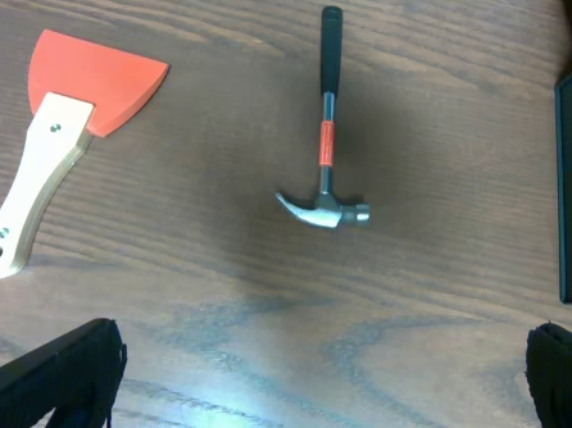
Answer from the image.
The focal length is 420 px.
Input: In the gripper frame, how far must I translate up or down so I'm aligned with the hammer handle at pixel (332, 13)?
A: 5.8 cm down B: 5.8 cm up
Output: B
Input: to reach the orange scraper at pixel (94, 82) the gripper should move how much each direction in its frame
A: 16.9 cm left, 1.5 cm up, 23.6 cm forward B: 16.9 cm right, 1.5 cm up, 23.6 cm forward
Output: A
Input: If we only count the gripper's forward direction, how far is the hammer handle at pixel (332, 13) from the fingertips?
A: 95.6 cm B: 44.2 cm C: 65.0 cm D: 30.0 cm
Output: D
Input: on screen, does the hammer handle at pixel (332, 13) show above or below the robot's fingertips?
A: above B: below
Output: A
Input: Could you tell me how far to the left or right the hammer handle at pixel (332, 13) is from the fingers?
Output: 0.5 cm right
